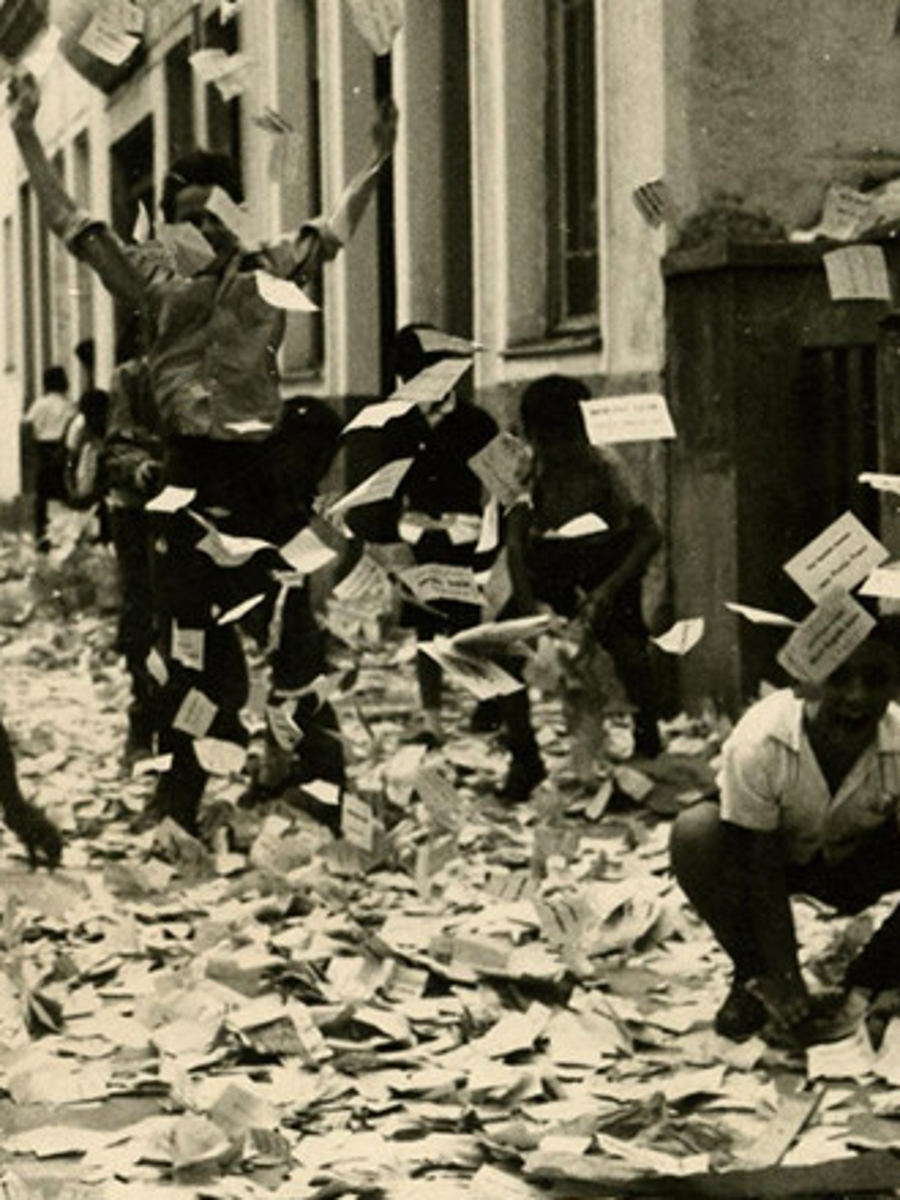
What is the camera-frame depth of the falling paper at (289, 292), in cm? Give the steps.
Edges: (254, 284), (319, 307)
Physical span parallel to the image plane ≈ 18.6 cm
Span in the image = √((319 - 254)² + (307 - 284)²) = 69 px
Focal length ≈ 2930 px
Depth = focal length · physical span / span in the image = 2930 · 18.6 / 69 = 789.8 cm
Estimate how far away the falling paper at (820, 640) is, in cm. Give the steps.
Edges: (861, 603), (788, 676)
Physical span parallel to the image plane ≈ 20.1 cm
Span in the image = √((861 - 788)² + (676 - 603)²) = 103 px
Depth = focal length · physical span / span in the image = 2930 · 20.1 / 103 = 571.8 cm
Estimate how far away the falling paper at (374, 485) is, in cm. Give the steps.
Edges: (334, 520), (413, 460)
Physical span parallel to the image plane ≈ 28.2 cm
Span in the image = √((413 - 334)² + (520 - 460)²) = 99 px
Depth = focal length · physical span / span in the image = 2930 · 28.2 / 99 = 834.6 cm
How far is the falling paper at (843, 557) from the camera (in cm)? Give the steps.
Edges: (802, 592), (870, 532)
Physical span parallel to the image plane ≈ 19.4 cm
Span in the image = √((870 - 802)² + (592 - 532)²) = 91 px
Depth = focal length · physical span / span in the image = 2930 · 19.4 / 91 = 624.6 cm
